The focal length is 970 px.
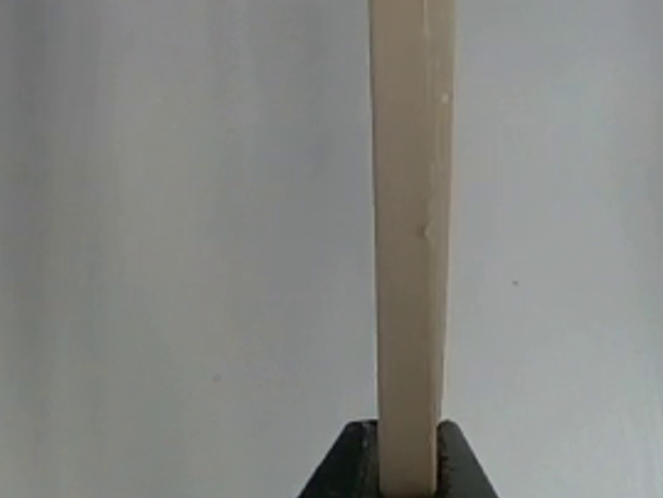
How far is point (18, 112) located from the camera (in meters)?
0.558

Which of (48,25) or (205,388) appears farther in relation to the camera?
(48,25)

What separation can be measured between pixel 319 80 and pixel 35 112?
16.0 cm

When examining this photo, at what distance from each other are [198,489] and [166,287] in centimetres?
11.2

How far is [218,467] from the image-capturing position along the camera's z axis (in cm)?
51.9

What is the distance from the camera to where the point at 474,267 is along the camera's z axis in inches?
21.09

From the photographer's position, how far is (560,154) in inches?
21.51

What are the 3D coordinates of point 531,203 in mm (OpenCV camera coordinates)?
(113, -25, 542)

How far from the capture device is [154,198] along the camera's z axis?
0.547 m

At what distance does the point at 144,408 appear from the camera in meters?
0.526

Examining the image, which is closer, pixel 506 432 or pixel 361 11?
pixel 506 432

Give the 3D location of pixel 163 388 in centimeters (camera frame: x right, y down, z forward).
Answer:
(-9.1, 7.7, 52.8)

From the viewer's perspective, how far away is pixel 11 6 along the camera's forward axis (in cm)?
57.0

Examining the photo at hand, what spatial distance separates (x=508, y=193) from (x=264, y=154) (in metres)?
0.139

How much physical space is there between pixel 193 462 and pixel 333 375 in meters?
0.089

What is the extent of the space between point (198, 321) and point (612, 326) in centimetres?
23.0

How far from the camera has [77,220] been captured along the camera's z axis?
0.546m

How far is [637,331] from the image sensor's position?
52.7 centimetres

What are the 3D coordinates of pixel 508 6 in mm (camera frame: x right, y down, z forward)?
(103, -140, 563)

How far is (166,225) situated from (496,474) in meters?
0.228
